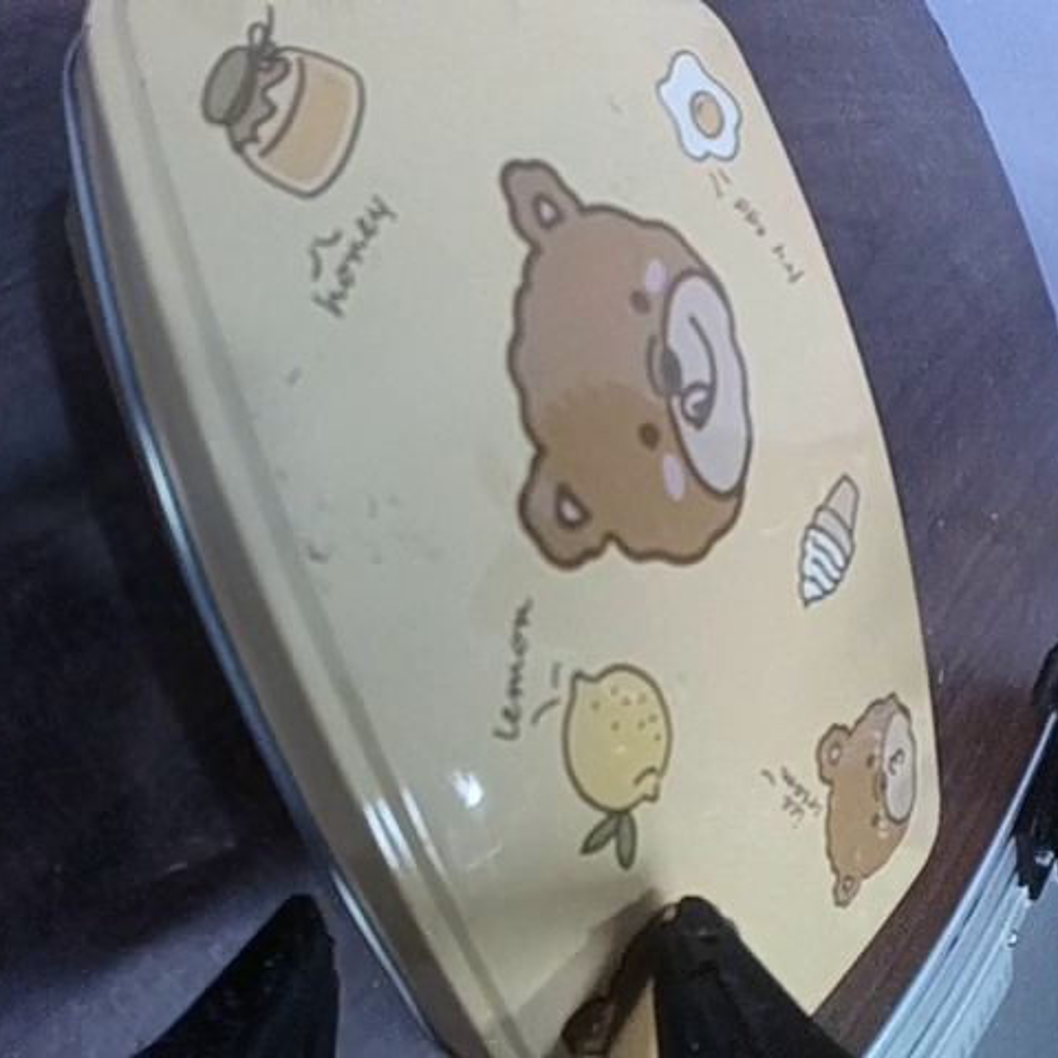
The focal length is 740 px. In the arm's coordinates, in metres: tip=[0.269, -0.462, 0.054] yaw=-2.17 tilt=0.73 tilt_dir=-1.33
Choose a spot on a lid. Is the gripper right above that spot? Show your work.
Lid: at (505, 373)
Spot straight below the gripper: (496, 935)
Gap right in the picture ~ -0.008 m
Gap up in the picture ~ 0.072 m
Picture right, in the arm's axes = (cos(yaw), sin(yaw)) = (cos(-2.17), sin(-2.17)) = (-0.564, -0.826)
Picture up, in the arm's axes = (-sin(yaw), cos(yaw)) = (0.826, -0.564)
Move = gap right * picture right + gap up * picture up = -0.008 * (-0.564, -0.826) + 0.072 * (0.826, -0.564) = (0.064, -0.034) m
Target = tip + move = (0.269, -0.462) + (0.064, -0.034) = (0.333, -0.496) m
Length of the move = sqrt(0.064**2 + (-0.034)**2) = 0.072 m
Lined up (within 0.02 m)? 0.072 >= 0.02, so no
